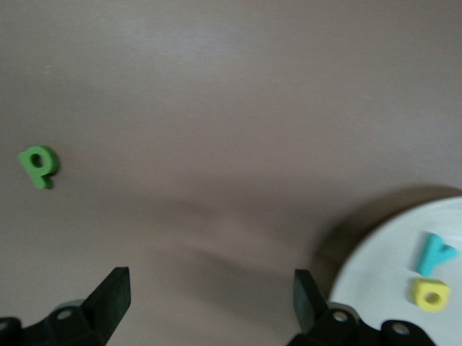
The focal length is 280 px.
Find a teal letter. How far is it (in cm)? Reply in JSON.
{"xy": [434, 254], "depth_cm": 21.7}
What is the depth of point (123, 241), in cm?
23.7
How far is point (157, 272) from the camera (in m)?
0.241
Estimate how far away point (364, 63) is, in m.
0.204
